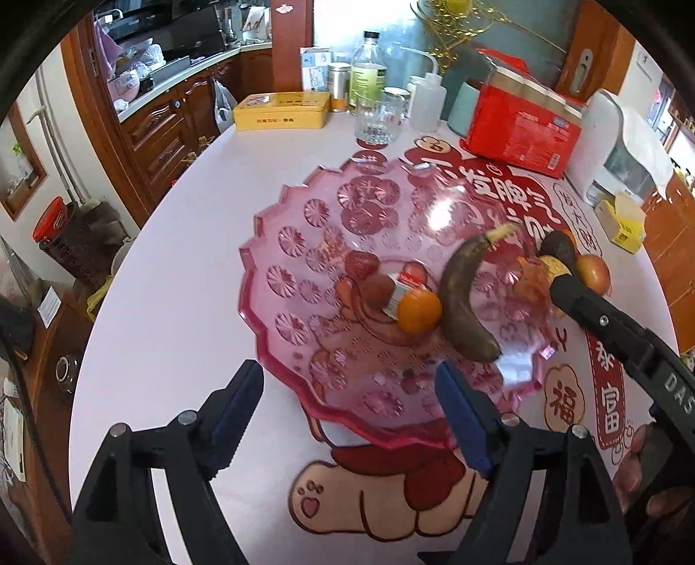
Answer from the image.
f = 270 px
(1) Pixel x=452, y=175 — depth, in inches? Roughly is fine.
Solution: About 15 in.
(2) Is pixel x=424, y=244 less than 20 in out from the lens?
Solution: Yes.
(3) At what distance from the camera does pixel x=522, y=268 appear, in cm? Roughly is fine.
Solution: 22 cm, roughly.
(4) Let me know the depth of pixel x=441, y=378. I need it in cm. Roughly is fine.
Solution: Pixel x=441, y=378 sits about 10 cm away.
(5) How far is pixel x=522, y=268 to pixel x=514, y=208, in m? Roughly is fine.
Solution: Estimated: 0.20 m.
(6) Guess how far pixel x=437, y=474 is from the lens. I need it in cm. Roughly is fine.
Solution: Its depth is about 18 cm.
